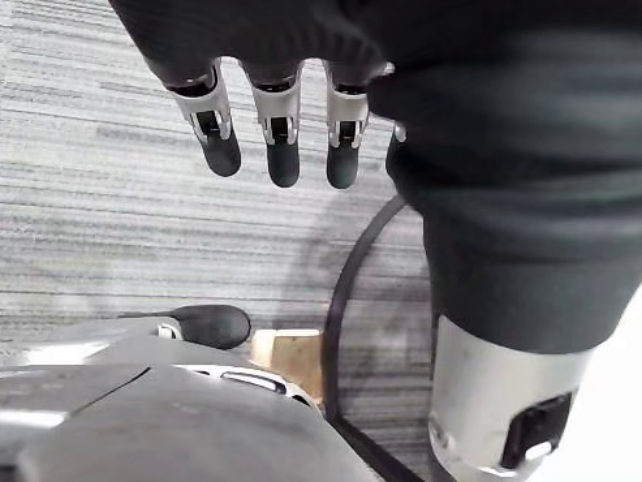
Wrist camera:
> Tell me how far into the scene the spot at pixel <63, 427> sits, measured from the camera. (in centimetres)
12.6 cm
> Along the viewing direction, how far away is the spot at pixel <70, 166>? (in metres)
0.583 m
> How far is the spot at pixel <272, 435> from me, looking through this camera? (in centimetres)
14.9 cm
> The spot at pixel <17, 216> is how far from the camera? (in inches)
22.1 in
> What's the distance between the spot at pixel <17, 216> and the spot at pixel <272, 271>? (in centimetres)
36.1 cm
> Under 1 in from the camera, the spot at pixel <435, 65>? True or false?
False
